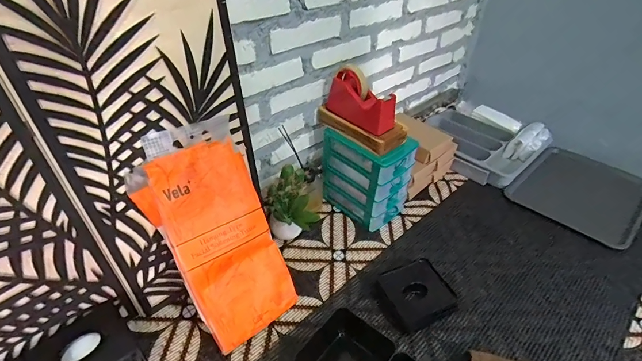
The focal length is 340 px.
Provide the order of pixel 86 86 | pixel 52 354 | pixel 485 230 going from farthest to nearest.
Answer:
pixel 485 230 → pixel 52 354 → pixel 86 86

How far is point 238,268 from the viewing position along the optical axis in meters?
0.603

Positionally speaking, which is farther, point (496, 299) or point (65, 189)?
point (496, 299)

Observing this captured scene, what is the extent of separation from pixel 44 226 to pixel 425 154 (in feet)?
2.539

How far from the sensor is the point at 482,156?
3.449 feet

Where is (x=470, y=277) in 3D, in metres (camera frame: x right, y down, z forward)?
(0.319, 0.208, 0.734)

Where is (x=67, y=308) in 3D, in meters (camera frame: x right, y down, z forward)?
(-0.411, 0.207, 0.557)

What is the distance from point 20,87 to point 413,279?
68.9 cm

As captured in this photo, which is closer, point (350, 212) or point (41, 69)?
point (41, 69)

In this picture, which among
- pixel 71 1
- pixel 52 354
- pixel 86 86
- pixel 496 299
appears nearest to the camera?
pixel 71 1

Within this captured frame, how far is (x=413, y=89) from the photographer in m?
1.076

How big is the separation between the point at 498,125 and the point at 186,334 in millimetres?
1033

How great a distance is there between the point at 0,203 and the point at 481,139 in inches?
44.35

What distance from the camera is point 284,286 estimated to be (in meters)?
0.641

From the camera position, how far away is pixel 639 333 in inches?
25.06

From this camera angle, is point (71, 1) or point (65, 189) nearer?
point (71, 1)

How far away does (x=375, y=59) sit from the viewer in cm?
87.0

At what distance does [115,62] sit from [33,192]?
0.205 m

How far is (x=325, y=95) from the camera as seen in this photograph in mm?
799

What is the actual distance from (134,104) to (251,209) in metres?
0.249

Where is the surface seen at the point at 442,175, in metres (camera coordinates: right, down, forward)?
(0.358, -0.016, 1.017)

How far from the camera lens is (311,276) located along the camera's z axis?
738mm

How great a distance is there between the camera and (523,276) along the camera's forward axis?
0.716m
